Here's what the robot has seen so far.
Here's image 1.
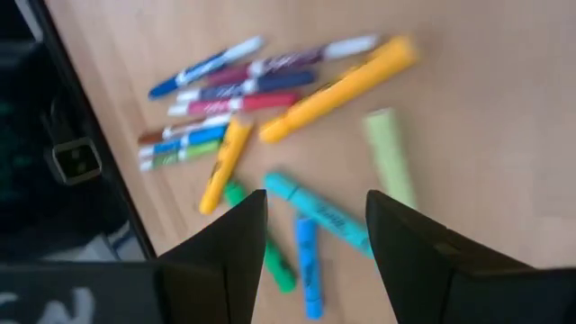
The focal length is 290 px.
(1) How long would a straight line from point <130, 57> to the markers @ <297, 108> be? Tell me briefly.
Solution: Best guess: 19.5 cm.
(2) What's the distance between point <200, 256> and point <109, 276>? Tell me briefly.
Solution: Estimated: 2.7 cm.
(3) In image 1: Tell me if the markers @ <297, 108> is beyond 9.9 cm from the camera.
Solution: Yes.
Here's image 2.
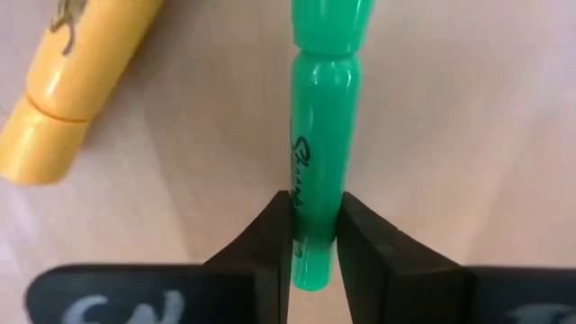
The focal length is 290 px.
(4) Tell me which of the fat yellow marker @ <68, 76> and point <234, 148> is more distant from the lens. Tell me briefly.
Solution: Point <234, 148> is deeper.
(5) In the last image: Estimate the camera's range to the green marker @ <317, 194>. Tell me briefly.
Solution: Around 8.5 cm.
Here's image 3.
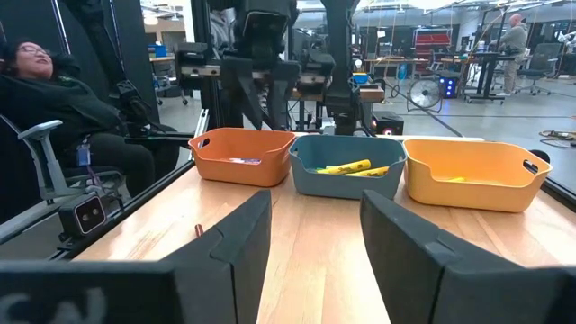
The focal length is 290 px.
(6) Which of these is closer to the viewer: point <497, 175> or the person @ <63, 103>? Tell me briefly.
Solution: Point <497, 175> is closer to the camera.
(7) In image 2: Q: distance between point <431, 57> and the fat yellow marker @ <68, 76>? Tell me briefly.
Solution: Looks like 11.9 cm.
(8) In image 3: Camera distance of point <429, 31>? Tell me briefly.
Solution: I'd estimate 366.6 cm.
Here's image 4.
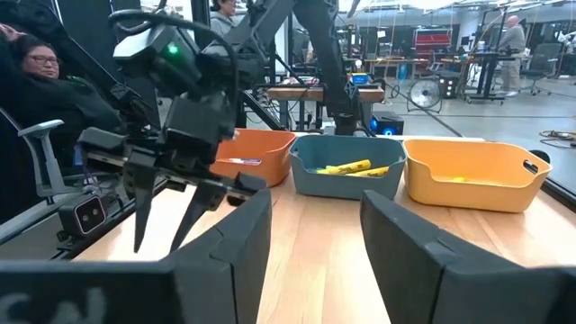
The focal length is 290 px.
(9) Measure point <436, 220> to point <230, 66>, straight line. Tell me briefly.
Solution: Roughly 38.6 cm in a straight line.
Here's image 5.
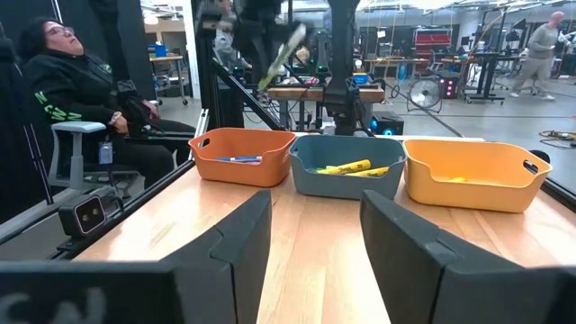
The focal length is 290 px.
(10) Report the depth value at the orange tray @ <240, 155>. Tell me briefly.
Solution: 71.0 cm from the camera.
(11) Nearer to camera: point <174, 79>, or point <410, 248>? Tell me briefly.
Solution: I'd say point <410, 248>.
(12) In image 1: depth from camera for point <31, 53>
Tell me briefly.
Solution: The depth is 33.8 cm.
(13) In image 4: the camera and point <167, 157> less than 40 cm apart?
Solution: Yes.
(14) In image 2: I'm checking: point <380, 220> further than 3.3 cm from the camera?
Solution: Yes.
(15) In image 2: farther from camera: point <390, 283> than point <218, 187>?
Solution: No.
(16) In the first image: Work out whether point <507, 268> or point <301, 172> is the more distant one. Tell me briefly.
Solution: The more distant is point <301, 172>.
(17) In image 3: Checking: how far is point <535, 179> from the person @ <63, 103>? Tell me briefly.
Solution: approx 136.7 cm
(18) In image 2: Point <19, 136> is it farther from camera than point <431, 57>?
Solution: No.
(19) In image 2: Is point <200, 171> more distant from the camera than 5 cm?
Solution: Yes.
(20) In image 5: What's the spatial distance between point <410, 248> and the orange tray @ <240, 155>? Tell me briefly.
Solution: Roughly 65.8 cm in a straight line.
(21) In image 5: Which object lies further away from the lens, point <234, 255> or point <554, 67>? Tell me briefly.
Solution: Point <554, 67>.
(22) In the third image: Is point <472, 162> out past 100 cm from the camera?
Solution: No.
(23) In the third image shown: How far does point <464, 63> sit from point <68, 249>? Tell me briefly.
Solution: Approximately 448.9 cm.
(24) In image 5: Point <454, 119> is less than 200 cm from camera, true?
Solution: No.
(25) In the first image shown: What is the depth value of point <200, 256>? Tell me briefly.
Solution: The camera is 6.2 cm from point <200, 256>.
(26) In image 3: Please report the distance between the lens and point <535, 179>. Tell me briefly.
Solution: 44.4 cm.
